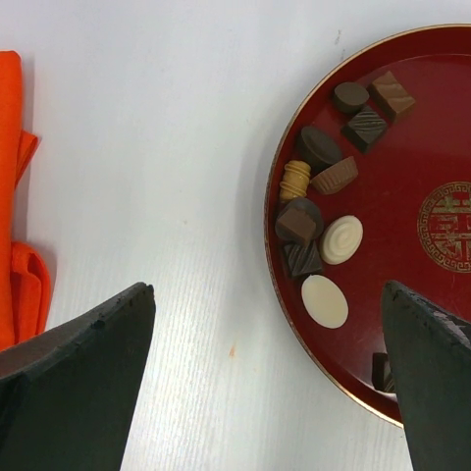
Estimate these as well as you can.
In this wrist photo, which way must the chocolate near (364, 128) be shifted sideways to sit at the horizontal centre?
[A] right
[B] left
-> B
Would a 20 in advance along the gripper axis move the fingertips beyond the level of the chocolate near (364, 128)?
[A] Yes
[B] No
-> A
